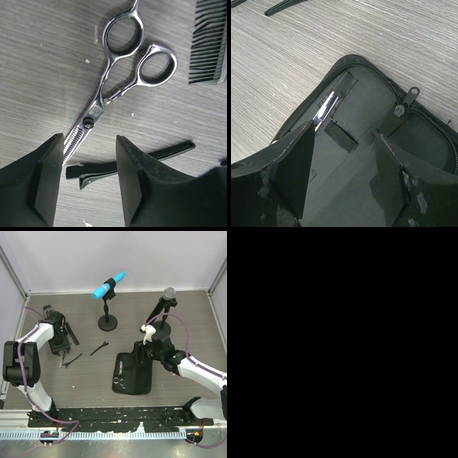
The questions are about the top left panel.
Prompt: Left or right of the gripper: the black comb @ <213, 42>? Tell me briefly.
Response: My answer: right.

Prompt: how far do the fingers have to go forward to get to the black comb @ <213, 42>
Answer in centimetres. Round it. Tell me briefly.
Response: The black comb @ <213, 42>: 3 centimetres.

